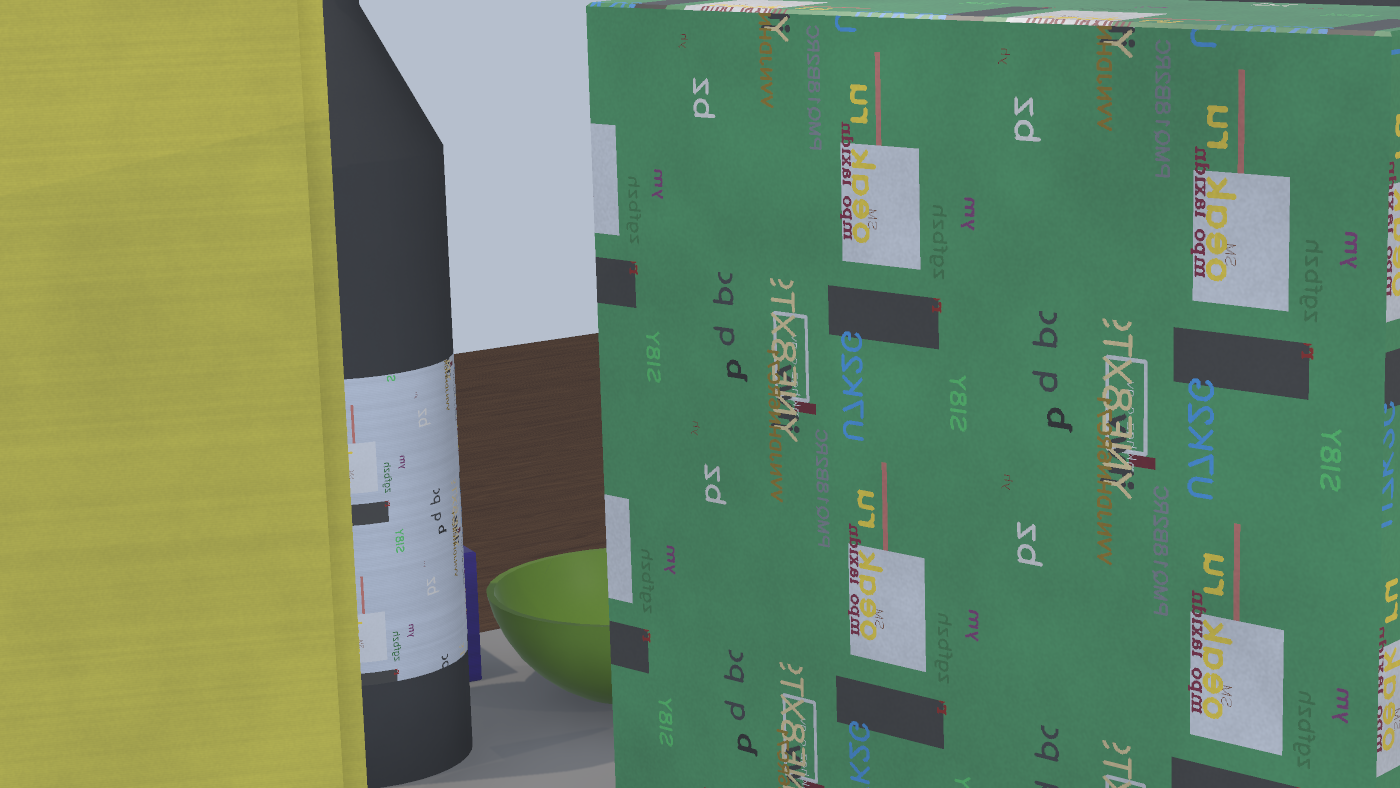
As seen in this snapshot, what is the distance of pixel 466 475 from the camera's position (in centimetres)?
479.1

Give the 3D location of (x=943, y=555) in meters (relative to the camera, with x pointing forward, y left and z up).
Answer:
(0.561, -0.049, -0.032)

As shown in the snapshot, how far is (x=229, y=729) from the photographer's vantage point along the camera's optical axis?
68.8cm

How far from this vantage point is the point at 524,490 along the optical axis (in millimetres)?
4674

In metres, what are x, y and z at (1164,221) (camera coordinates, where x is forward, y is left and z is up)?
(0.512, -0.085, 0.031)

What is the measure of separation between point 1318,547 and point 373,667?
0.58m

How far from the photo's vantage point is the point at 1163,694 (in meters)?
0.53

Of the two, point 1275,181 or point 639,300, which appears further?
point 639,300

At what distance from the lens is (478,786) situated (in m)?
1.04

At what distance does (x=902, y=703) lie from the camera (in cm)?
57.5

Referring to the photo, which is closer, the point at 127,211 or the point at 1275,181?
the point at 1275,181

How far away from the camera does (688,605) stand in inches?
24.13

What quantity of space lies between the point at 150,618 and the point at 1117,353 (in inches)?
10.58

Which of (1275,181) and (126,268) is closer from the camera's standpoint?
(1275,181)

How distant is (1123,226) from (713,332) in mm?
108

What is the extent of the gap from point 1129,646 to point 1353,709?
48 mm

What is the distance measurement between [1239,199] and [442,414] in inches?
22.53

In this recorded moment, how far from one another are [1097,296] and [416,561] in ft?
1.79

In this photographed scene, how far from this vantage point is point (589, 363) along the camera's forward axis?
5.71 metres

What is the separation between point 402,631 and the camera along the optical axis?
103.5 cm

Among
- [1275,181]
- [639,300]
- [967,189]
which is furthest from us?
[639,300]

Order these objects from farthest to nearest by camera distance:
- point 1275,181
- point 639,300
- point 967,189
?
1. point 639,300
2. point 967,189
3. point 1275,181

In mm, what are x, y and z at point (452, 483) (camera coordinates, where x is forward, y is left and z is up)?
(1049, 92, -33)
